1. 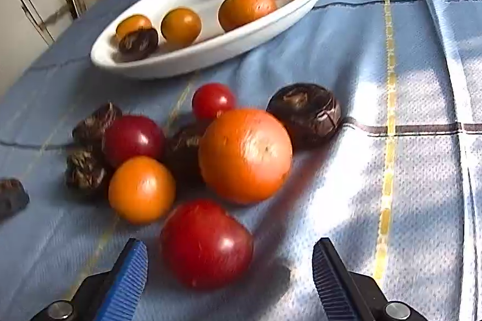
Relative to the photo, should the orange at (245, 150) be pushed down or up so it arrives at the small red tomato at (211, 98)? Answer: Up.
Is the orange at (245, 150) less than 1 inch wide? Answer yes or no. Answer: No.
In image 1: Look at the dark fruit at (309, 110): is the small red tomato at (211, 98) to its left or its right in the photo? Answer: Left.
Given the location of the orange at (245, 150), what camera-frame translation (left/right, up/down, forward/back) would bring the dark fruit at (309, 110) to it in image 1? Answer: Left: 1.4 inches, down: 0.8 inches, back: 1.0 inches.
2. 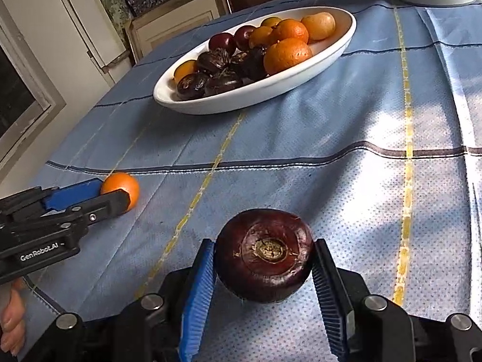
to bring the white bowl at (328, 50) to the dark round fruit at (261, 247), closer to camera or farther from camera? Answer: Closer.
